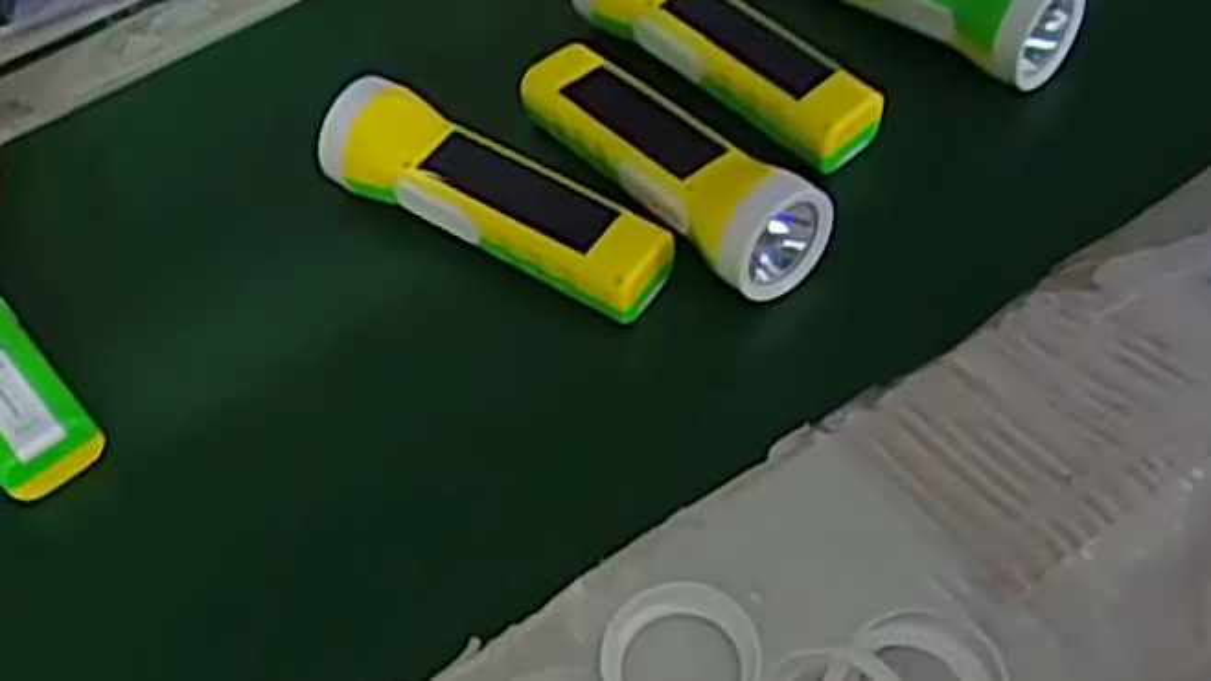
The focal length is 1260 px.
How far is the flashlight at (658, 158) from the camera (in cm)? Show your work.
Edges: (526, 71), (816, 265)
Physical size ≈ 15.9 cm
Size in the image = √((816 - 526)² + (265 - 71)²) = 349 px
Distance from the camera = focal length × physical size / size in the image = 1260 × 15.9 / 349 = 57.4 cm
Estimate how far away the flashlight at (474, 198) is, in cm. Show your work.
Edges: (326, 113), (665, 283)
Physical size ≈ 17.5 cm
Size in the image = √((665 - 326)² + (283 - 113)²) = 379 px
Distance from the camera = focal length × physical size / size in the image = 1260 × 17.5 / 379 = 58.2 cm
